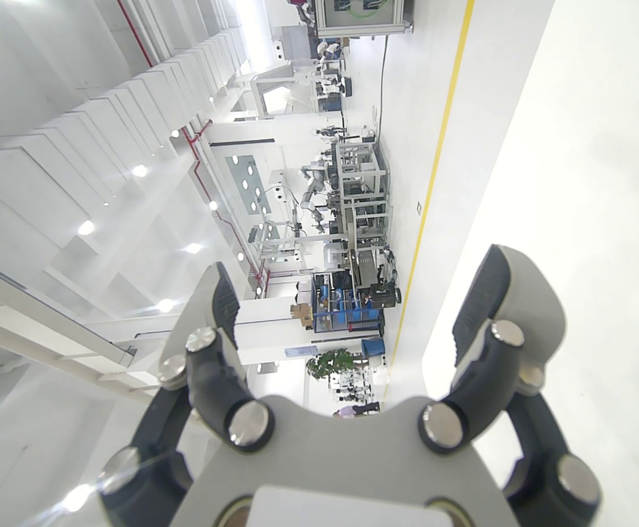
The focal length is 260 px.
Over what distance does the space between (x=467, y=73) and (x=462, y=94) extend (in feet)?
0.40

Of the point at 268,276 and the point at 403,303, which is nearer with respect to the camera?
the point at 403,303

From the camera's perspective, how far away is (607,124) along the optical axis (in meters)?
0.17

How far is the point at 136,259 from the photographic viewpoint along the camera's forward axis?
4.69 m

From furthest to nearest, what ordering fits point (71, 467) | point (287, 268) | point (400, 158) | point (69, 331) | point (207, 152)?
point (287, 268) > point (207, 152) > point (71, 467) > point (69, 331) > point (400, 158)

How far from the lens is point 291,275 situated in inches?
291.08

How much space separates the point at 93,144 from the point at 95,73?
4.830ft

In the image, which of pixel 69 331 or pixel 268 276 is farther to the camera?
pixel 268 276

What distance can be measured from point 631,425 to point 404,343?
13.713ft

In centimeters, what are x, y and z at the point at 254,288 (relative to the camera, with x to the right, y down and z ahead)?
(-179.4, 66.3, 763.5)

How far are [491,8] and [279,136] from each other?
5.38 meters

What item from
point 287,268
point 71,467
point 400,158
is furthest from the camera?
point 287,268

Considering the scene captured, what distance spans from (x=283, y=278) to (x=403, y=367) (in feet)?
13.79

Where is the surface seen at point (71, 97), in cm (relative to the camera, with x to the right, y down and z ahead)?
(-311.1, -213.5, 349.3)

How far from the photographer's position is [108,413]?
5175 millimetres

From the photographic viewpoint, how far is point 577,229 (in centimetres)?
21.4

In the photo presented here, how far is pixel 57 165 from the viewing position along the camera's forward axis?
2869 mm

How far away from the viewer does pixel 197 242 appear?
19.476 ft

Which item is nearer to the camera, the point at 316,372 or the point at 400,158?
the point at 400,158

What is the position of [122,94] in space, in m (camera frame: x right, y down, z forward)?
(-2.429, -2.135, 3.364)

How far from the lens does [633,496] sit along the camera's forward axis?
0.640 feet

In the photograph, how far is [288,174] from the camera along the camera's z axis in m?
6.50

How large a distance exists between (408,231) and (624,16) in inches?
128.43
